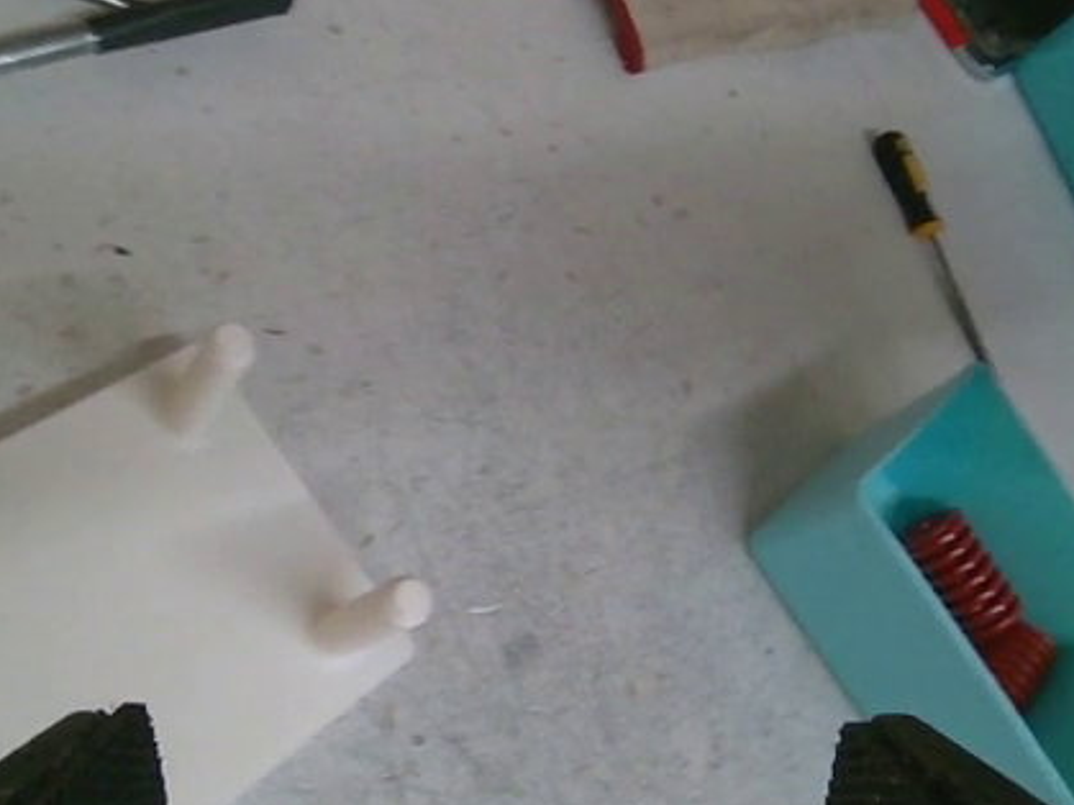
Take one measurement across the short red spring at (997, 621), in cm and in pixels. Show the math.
True size ≈ 8.3 cm
Edge pixels: (926, 519), (1042, 685)
Size in the image = sqrt((1042 - 926)^2 + (685 - 519)^2) = 203 px
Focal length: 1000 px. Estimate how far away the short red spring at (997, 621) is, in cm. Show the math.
Depth = focal length * true size / size in the image = 1000 * 8.3 / 203 = 40.9 cm
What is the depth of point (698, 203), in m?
0.465
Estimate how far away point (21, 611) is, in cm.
26.7
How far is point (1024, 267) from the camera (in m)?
0.572
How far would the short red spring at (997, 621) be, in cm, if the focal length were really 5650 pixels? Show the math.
Depth = focal length * true size / size in the image = 5650 * 8.3 / 203 = 231.0 cm
